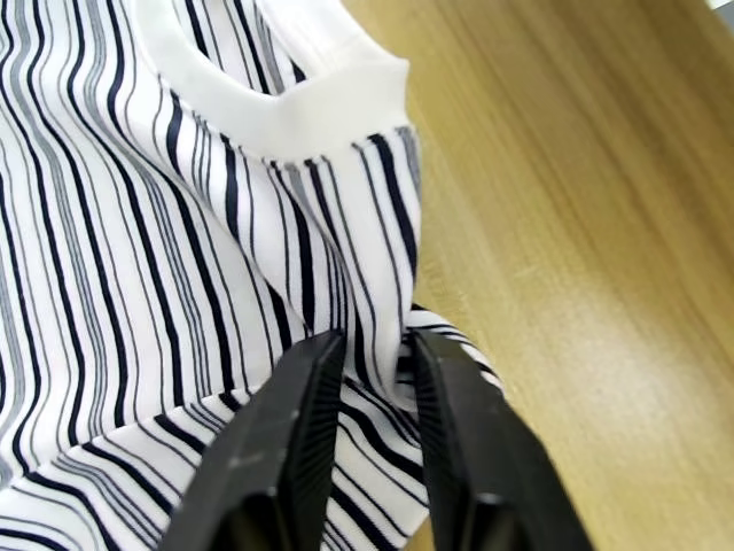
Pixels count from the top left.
measured depth of point 232,301 - 0.12 m.
proximity winner point 473,292 vs point 280,200 - Point 280,200.
range to point 71,26 - 0.15 m.
depth to point 215,347 - 0.12 m.
farther of point 325,361 and point 596,366 - Point 596,366.
distance from point 71,26 to point 325,361 - 0.20 m.
